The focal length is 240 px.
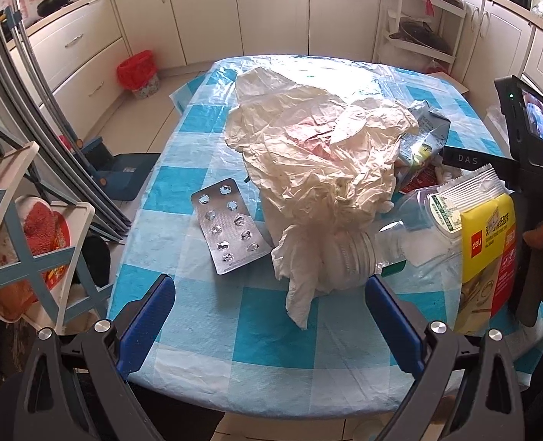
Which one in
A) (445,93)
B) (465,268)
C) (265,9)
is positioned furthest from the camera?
(265,9)

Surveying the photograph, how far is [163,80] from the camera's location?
1218 mm

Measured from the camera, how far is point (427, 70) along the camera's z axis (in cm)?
80.1

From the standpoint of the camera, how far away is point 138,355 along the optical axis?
0.221 feet

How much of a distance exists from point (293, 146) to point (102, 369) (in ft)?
0.508

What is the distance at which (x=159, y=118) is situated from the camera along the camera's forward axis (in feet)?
3.294

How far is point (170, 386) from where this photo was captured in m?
0.128

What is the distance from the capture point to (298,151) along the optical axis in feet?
0.487

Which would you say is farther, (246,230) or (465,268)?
(246,230)

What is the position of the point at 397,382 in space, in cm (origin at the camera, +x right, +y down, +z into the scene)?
(9.1, 11.8, 12.3)

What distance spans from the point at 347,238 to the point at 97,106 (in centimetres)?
141.1

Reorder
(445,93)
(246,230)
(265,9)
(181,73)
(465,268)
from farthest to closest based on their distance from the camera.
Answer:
1. (181,73)
2. (265,9)
3. (445,93)
4. (246,230)
5. (465,268)

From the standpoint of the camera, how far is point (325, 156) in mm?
142

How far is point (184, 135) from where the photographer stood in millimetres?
260

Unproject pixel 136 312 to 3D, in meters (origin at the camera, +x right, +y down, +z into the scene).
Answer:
(-0.052, 0.036, 0.076)

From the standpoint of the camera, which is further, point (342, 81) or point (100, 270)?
point (100, 270)

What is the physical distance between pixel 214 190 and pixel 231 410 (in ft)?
0.586

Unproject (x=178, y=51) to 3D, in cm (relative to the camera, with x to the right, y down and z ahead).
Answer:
(-55.5, -100.8, 107.2)

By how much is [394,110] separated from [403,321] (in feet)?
0.556

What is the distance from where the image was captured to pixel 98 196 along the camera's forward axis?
1.789 feet

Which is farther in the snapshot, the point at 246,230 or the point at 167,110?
the point at 167,110

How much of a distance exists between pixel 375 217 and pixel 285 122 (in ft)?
0.334

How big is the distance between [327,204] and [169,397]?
0.574 ft
